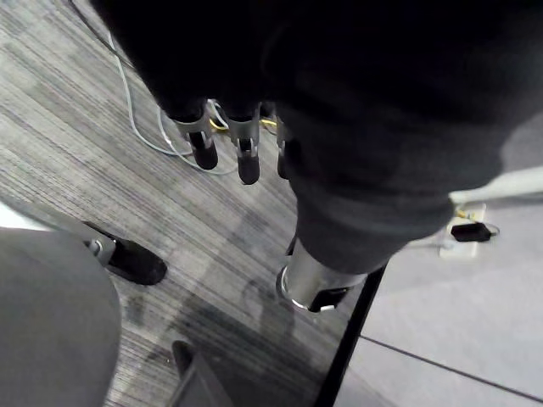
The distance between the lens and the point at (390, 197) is 0.080 meters.
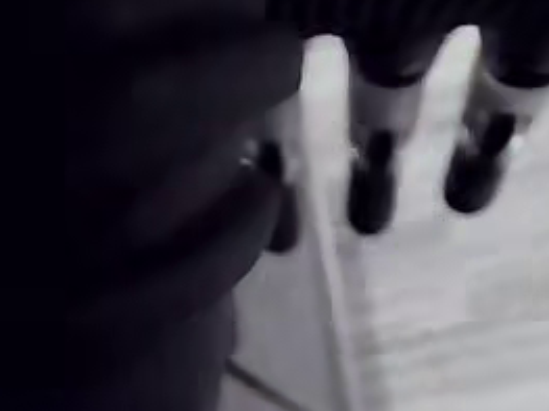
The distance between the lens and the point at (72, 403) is 0.062 meters.
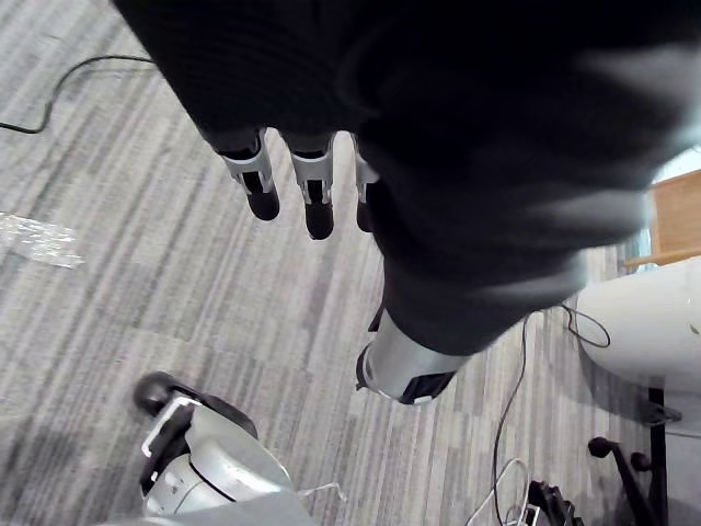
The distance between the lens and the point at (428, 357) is 0.137 meters.
